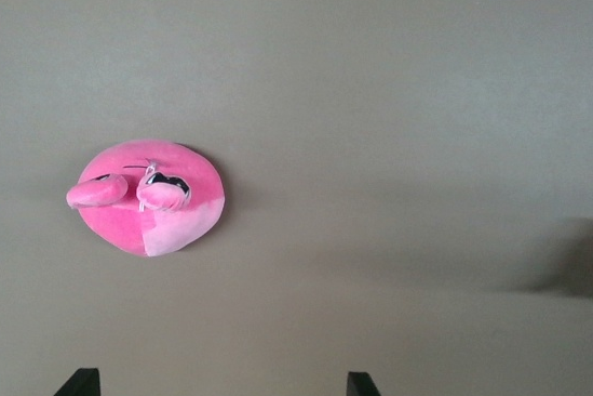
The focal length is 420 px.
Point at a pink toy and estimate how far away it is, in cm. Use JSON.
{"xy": [147, 196], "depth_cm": 42.6}
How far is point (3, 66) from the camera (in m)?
0.58
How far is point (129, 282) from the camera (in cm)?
64.8
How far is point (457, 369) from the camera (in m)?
0.64
